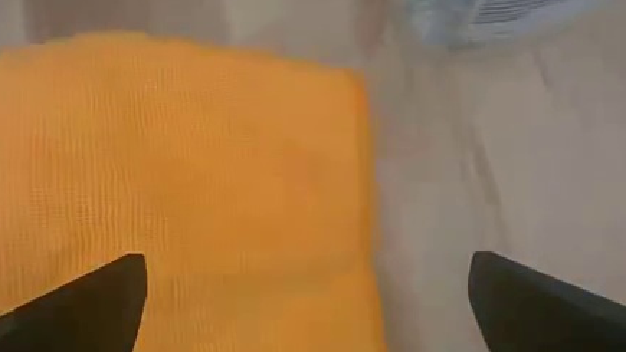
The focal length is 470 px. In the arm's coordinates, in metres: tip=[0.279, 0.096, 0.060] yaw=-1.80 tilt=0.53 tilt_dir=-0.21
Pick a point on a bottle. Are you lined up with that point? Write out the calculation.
Bottle: pixel (464, 3)
Going straight down, the gripper lands at: (298, 271)
Error right in the image ≈ 0.073 m
Error up in the image ≈ 0.111 m
Image right, in the arm's axes = (cos(yaw), sin(yaw)) = (cos(-1.80), sin(-1.80)) = (-0.227, -0.974)
Image up, in the arm's axes = (-sin(yaw), cos(yaw)) = (0.974, -0.227)
Move = error right * image right + error up * image up = 0.073 * (-0.227, -0.974) + 0.111 * (0.974, -0.227) = (0.092, -0.096) m
New position = tip + move = (0.279, 0.096) + (0.092, -0.096) = (0.371, 0.000) m
Length of the move = sqrt(0.092^2 + (-0.096)^2) = 0.133 m
Lined up (within 0.02 m)? 0.133 >= 0.02, so no
